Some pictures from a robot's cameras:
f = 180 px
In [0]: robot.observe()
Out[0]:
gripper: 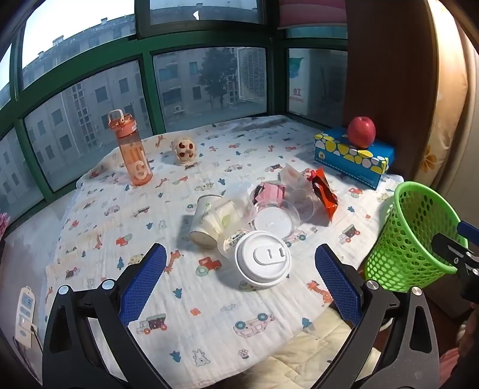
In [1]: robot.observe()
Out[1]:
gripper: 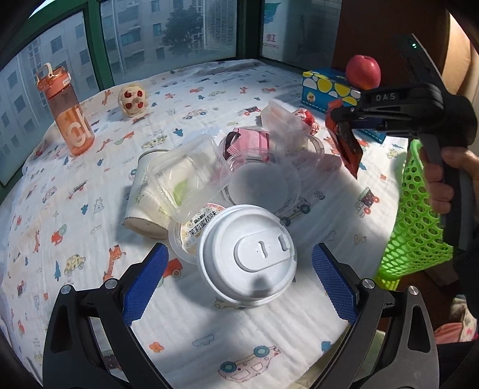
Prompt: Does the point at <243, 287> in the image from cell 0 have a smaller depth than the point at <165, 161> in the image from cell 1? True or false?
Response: False.

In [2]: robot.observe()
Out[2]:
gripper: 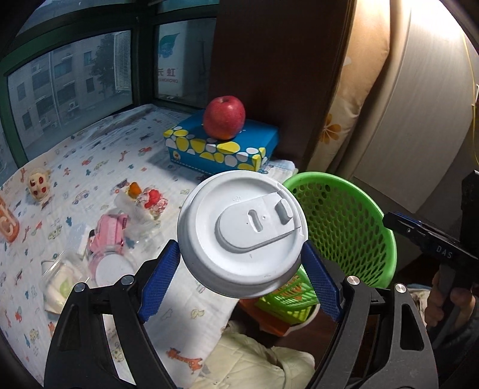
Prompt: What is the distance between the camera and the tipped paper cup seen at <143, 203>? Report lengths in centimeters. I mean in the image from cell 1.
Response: 15.5

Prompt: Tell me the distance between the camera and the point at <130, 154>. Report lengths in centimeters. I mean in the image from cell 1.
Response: 28.4

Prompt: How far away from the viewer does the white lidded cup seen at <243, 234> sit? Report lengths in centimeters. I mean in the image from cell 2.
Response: 10.5

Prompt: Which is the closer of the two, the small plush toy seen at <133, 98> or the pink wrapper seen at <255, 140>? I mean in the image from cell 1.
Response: pink wrapper

